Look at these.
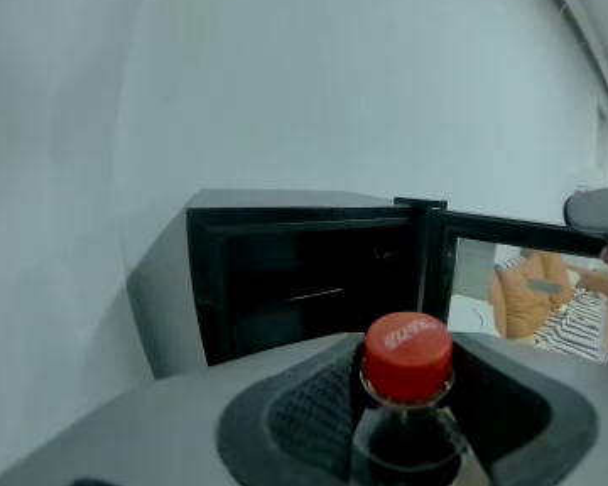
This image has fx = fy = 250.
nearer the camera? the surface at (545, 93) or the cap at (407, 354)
cap at (407, 354)
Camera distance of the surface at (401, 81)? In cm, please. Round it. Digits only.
70
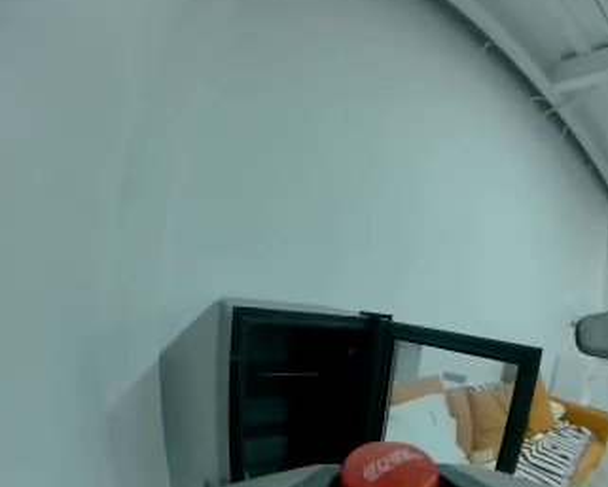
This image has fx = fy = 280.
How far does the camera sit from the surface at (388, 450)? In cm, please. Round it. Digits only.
8
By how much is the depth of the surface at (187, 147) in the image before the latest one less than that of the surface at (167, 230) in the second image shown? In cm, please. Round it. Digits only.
31
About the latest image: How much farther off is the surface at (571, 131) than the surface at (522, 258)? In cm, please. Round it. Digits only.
37
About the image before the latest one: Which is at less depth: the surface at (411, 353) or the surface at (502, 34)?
surface at (411, 353)
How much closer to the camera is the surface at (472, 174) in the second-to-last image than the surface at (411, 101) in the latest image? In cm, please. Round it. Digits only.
40
